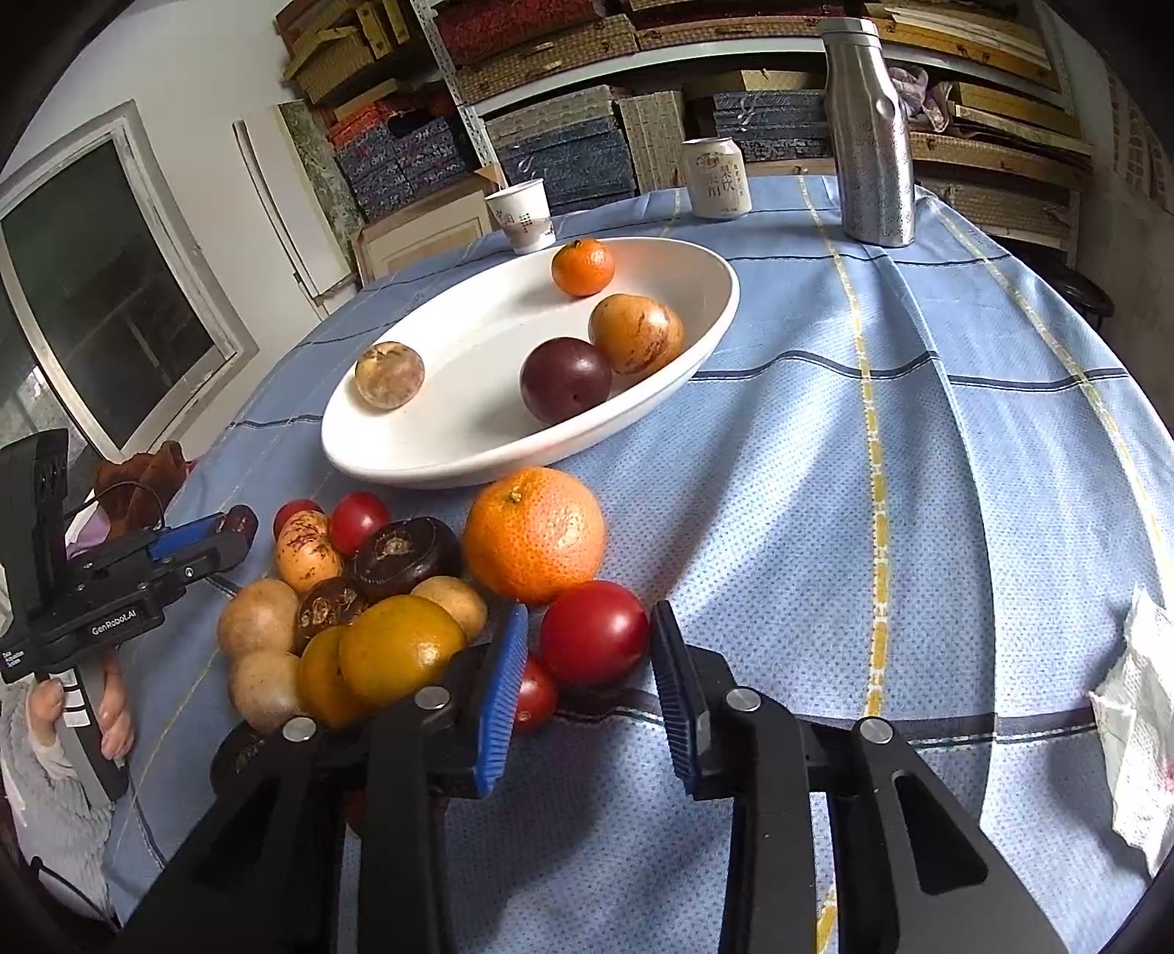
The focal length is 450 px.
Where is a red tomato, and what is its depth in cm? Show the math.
Location: (593, 637)
Edges: (593, 580), (593, 686)
Size in the image = 686 - 580 = 106 px
Real size ≈ 2.9 cm
Depth = focal length · real size / size in the image = 450 · 2.9 / 106 = 12.3 cm
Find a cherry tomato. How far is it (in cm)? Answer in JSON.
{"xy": [540, 697], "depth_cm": 11.6}
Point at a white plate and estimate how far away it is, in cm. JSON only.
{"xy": [467, 428], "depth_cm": 22.9}
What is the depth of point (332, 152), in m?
1.12
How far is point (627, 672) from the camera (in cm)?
11.7
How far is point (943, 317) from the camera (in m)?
0.20
